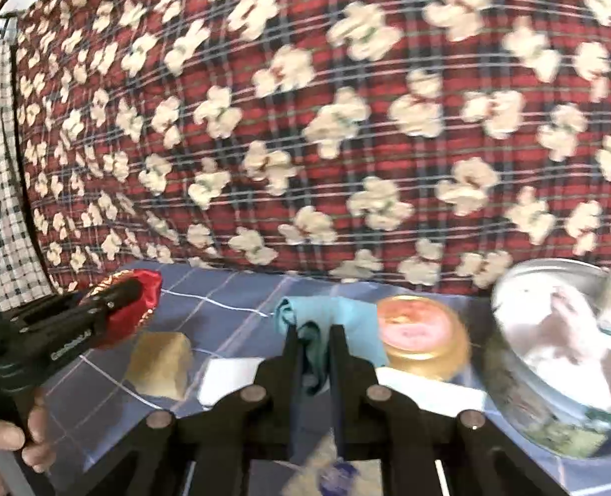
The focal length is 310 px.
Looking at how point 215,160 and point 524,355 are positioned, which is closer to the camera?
point 524,355

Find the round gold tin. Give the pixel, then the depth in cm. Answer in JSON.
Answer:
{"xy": [418, 336], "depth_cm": 25.3}

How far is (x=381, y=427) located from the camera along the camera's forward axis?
68mm

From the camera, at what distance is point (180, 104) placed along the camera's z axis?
0.38 m

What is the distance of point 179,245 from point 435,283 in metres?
0.44

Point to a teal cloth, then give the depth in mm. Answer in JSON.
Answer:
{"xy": [316, 316], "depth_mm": 120}

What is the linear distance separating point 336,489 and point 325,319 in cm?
11.2

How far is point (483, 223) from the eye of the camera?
13.13 inches

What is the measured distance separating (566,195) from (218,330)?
48.4 centimetres

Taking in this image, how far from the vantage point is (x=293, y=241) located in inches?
16.95

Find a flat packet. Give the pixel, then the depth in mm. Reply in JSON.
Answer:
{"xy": [336, 485], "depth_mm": 137}

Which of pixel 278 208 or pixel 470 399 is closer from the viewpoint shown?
pixel 470 399

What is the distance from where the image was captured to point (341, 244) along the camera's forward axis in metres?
0.41

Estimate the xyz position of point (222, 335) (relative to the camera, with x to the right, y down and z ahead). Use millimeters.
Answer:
(-103, 107, 357)

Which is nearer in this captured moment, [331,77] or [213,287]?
[331,77]

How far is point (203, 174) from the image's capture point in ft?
1.39

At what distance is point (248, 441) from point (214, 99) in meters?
0.40

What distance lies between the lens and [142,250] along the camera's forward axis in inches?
23.64

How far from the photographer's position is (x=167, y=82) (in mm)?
366

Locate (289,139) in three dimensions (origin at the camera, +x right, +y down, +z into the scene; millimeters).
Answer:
(-19, -132, 355)
